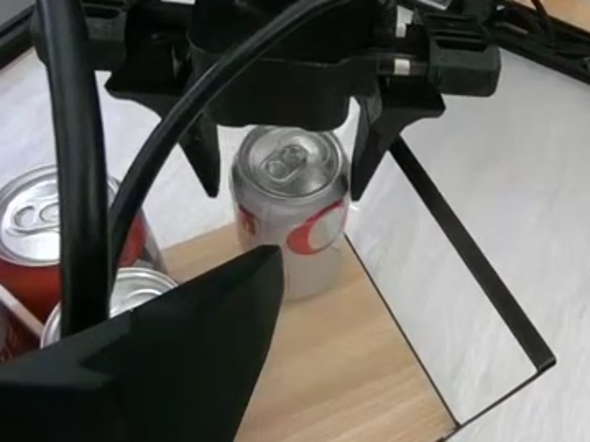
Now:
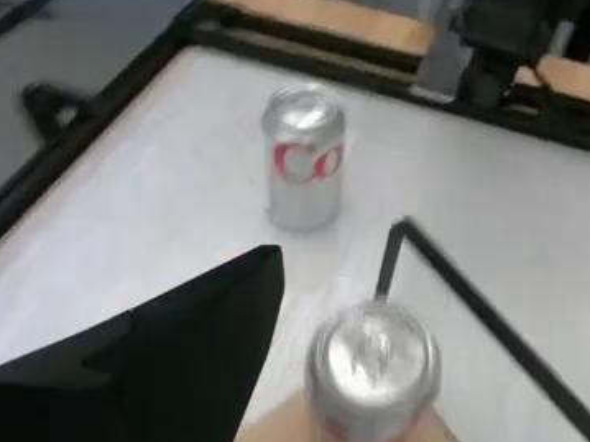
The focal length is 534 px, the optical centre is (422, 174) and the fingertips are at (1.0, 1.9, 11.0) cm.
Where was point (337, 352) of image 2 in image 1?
[260, 151]
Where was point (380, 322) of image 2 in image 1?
[304, 135]
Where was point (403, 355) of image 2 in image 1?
[320, 158]
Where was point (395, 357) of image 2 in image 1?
[312, 158]
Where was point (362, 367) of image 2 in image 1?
[278, 163]
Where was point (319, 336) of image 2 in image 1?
[246, 141]
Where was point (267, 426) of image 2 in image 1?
[206, 239]
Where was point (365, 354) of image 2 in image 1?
[284, 154]
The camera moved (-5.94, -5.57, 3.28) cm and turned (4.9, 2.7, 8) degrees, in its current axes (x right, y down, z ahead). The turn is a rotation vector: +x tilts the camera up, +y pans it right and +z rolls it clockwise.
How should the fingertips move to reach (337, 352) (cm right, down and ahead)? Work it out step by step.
In image 1: (260, 151)
Lens distortion: small
With the camera's turn undone = (260, 151) rotated by (-4.9, -2.7, -8) degrees = (233, 222)
Parallax in y = 222 - 352 = -130 px
Pixels from centre = 222 - 174 = 48 px
Depth = (focal length * move down - pixels from centre * move ahead) / parallax = (534 * (-5.57) - 48 * 3.28) / (-130) = (-2974.38 - 157.44) / (-130) = -3131.82 / (-130) = 24.1 cm
Right of the camera = (x - centre x) * depth / focal length = (337 - 422) * 24.1 / 534 = -3.8 cm
Down from the camera = (y - centre y) * depth / focal length = (352 - 174) * 24.1 / 534 = 8.0 cm
Offset = (right, down, depth) - fingertips = (-3.8, 8.0, 24.1) - (1.0, 1.9, 11.0) = (-4.8, 6.1, 13.1) cm
Between the fingers? no
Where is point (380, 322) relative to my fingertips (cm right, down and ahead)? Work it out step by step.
In image 1: (304, 135)
Lens distortion: small
With the camera's turn undone = (304, 135) rotated by (-4.9, -2.7, -8) degrees = (276, 199)
Parallax in y = 199 - 322 = -123 px
Pixels from centre = 199 - 174 = 25 px
Depth = (focal length * move down - pixels from centre * move ahead) / parallax = (534 * (-5.57) - 25 * 3.28) / (-123) = (-2974.38 - 82) / (-123) = -3056.38 / (-123) = 24.8 cm
Right of the camera = (x - centre x) * depth / focal length = (380 - 422) * 24.8 / 534 = -2.0 cm
Down from the camera = (y - centre y) * depth / focal length = (322 - 174) * 24.8 / 534 = 6.9 cm
Offset = (right, down, depth) - fingertips = (-2.0, 6.9, 24.8) - (1.0, 1.9, 11.0) = (-3.0, 5.0, 13.8) cm
Between the fingers? no
